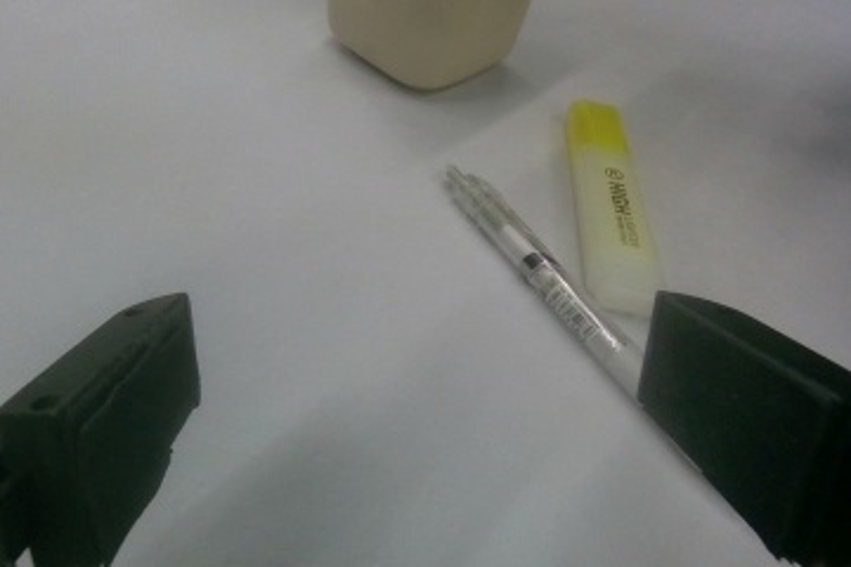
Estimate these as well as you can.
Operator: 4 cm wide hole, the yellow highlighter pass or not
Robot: Yep.
